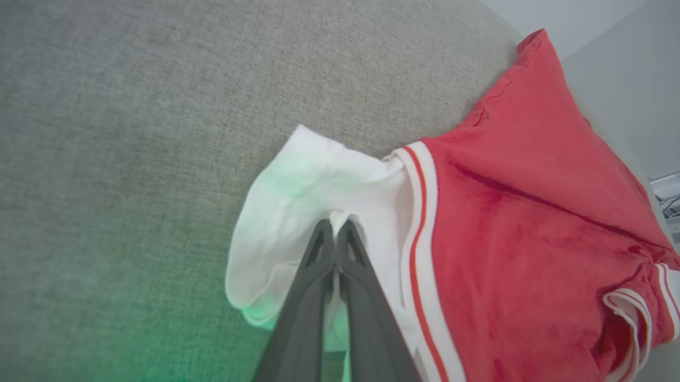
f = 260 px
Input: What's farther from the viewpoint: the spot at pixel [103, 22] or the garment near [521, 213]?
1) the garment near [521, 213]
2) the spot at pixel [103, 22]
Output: 1
